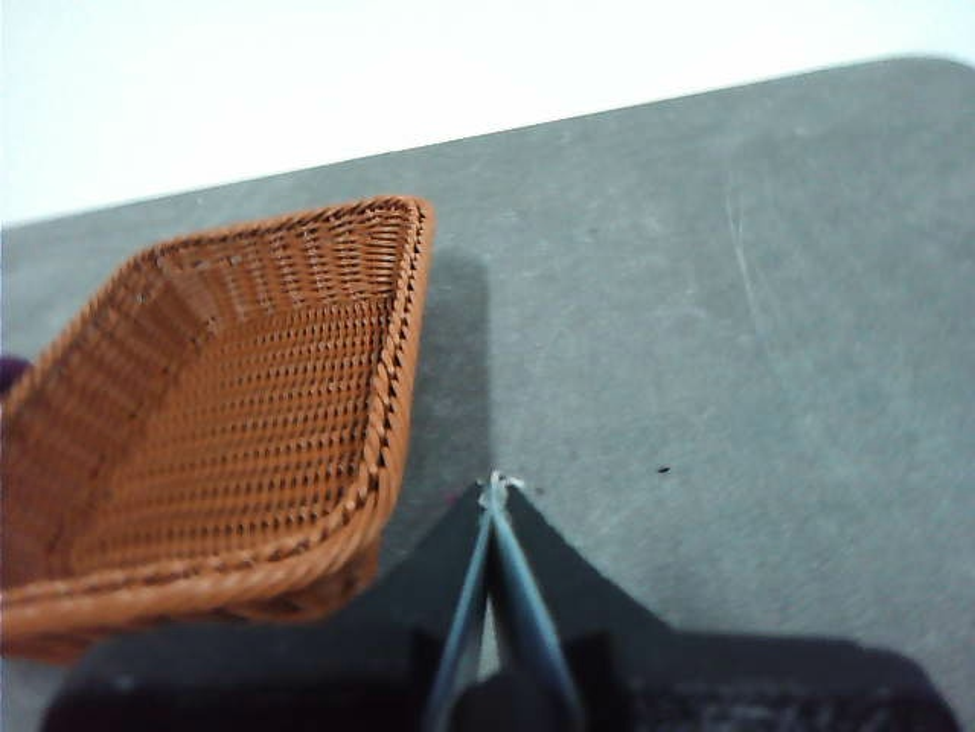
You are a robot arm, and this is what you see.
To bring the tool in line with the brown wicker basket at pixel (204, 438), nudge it left.
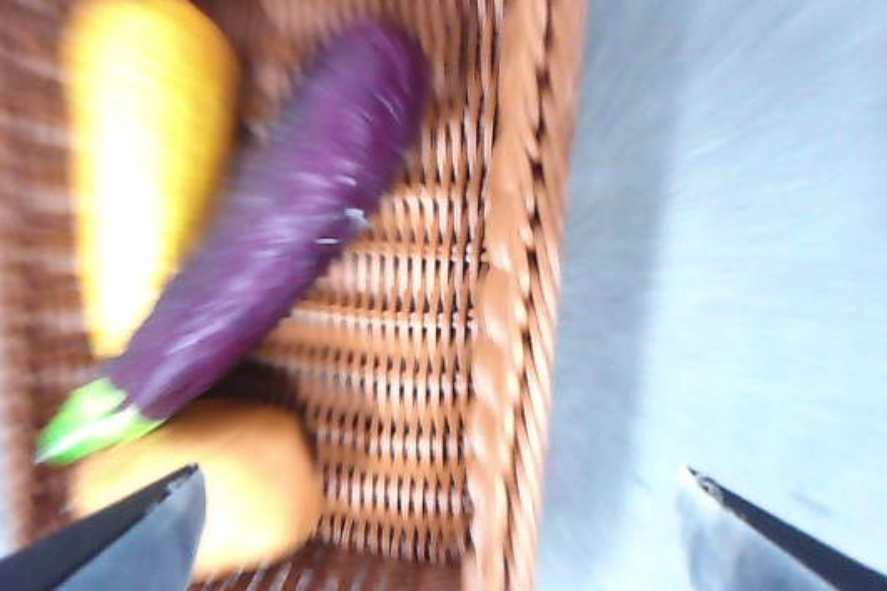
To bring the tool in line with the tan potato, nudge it left.
